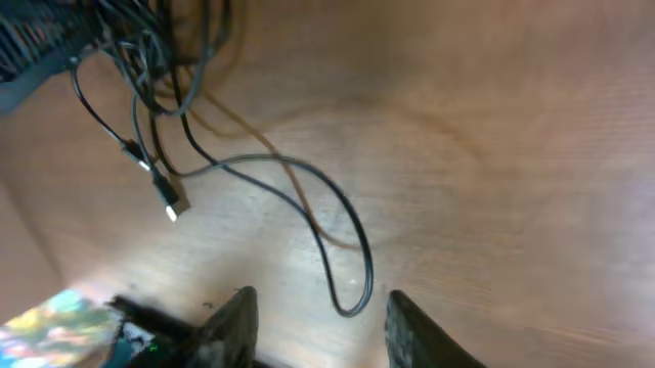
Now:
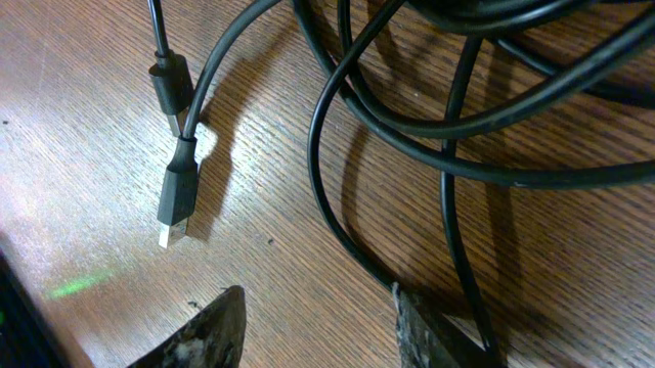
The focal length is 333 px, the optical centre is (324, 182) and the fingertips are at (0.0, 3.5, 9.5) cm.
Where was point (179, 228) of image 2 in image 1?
[176, 207]
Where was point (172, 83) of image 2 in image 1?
[131, 150]
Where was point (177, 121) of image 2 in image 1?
[144, 163]
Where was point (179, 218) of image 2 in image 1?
[172, 201]
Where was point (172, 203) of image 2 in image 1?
[163, 197]
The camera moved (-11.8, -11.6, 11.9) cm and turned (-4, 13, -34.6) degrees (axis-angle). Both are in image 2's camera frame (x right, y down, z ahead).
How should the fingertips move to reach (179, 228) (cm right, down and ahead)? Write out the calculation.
In image 1: (176, 207)
Lens distortion: small
Without the rotation = (176, 207) rotated by (4, -13, 34.6) degrees = (99, 61)
Disparity in y = 61 − 228 = -167 px
Pixels from centre = 61 − 182 = -121 px
Depth = (focal length × move down − pixels from centre × move ahead) ÷ disparity = (333 × (-11.6) − (-121) × 11.9) ÷ (-167) = (-3862.8 − (-1439.9)) ÷ (-167) = -2422.9 ÷ (-167) = 14.5 cm
Right of the camera = (x − centre x) × depth ÷ focal length = (179 − 324) × 14.5 ÷ 333 = -6.3 cm
Down from the camera = (y − centre y) × depth ÷ focal length = (228 − 182) × 14.5 ÷ 333 = 2.0 cm
From the fingertips = (right, down, depth) − fingertips = (-6.3, 2.0, 14.5) − (0.0, 3.5, 9.5) = (-6.3, -1.5, 5.0) cm
Would closing now pinch that exact spot? no
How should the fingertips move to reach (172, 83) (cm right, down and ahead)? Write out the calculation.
In image 1: (131, 150)
Lens distortion: small
Without the rotation = (131, 150) rotated by (4, -13, 34.6) degrees = (86, -29)
Disparity in y = -29 − 83 = -112 px
Pixels from centre = -29 − 182 = -211 px
Depth = (focal length × move down − pixels from centre × move ahead) ÷ disparity = (333 × (-11.6) − (-211) × 11.9) ÷ (-112) = (-3862.8 − (-2510.9)) ÷ (-112) = -1351.9 ÷ (-112) = 12.1 cm
Right of the camera = (x − centre x) × depth ÷ focal length = (172 − 324) × 12.1 ÷ 333 = -5.5 cm
Down from the camera = (y − centre y) × depth ÷ focal length = (83 − 182) × 12.1 ÷ 333 = -3.6 cm
From the fingertips = (right, down, depth) − fingertips = (-5.5, -3.6, 12.1) − (0.0, 3.5, 9.5) = (-5.5, -7.1, 2.6) cm
Would closing now pinch that exact spot? no
